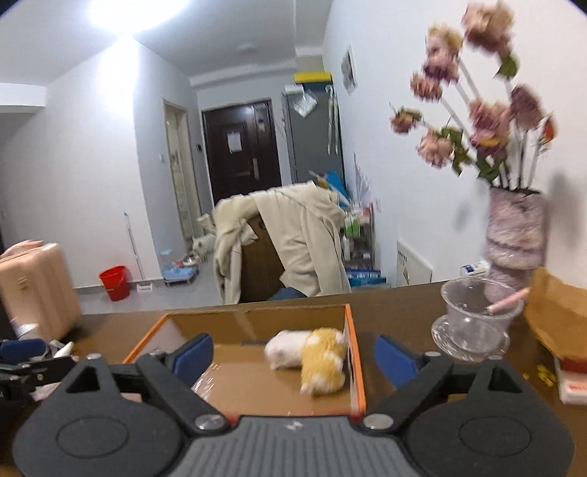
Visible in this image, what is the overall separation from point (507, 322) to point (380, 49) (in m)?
1.472

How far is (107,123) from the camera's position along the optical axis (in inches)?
92.09

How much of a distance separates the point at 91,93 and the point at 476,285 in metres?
3.527

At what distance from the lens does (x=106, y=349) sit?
493 mm

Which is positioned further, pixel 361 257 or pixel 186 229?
pixel 186 229

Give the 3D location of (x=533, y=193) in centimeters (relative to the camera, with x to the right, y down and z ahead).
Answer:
(46.3, -10.3, 40.7)

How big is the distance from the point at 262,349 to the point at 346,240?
164.7cm

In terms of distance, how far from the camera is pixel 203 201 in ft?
14.588

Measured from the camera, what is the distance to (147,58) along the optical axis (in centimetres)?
252.4

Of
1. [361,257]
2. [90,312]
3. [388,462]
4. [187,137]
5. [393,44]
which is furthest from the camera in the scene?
[187,137]

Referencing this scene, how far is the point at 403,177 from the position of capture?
1.313 meters

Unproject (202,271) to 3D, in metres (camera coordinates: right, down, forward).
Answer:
(-1.026, 0.361, 3.096)

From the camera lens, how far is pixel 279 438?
0.156 ft

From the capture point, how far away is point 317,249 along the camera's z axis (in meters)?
1.092

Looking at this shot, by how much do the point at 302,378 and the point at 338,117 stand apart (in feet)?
9.573

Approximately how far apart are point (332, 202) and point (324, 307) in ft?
2.284

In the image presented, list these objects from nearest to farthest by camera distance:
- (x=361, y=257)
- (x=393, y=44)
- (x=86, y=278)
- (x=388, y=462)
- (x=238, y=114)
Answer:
(x=388, y=462) < (x=393, y=44) < (x=361, y=257) < (x=86, y=278) < (x=238, y=114)

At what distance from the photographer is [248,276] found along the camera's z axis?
1.153 m

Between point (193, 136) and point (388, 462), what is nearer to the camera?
point (388, 462)

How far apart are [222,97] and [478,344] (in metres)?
4.970

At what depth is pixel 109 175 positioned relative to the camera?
2.486 metres

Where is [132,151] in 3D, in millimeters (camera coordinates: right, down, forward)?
(-1586, -908, 2440)

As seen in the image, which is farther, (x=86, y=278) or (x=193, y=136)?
(x=193, y=136)
